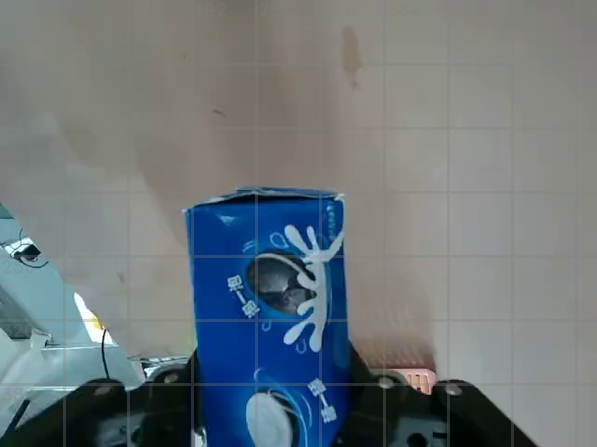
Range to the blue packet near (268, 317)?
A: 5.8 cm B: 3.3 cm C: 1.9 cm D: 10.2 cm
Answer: D
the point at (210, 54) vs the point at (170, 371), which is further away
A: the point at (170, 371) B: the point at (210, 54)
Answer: B
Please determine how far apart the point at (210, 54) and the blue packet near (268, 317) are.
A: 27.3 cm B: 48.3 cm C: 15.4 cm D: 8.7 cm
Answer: B
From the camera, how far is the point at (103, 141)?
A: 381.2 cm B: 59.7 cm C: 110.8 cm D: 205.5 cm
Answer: B
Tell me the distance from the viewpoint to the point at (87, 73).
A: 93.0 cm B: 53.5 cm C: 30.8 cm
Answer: B
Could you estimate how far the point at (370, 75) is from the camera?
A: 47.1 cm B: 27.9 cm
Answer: A
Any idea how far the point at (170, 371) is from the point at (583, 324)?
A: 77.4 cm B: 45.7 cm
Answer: A
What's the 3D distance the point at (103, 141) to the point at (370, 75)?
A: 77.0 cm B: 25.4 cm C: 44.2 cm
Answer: C
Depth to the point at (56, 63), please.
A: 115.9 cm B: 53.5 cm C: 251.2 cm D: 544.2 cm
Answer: B
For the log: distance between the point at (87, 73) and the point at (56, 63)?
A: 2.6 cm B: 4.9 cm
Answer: B
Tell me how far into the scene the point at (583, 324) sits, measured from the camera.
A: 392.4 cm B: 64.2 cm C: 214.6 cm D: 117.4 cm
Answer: B
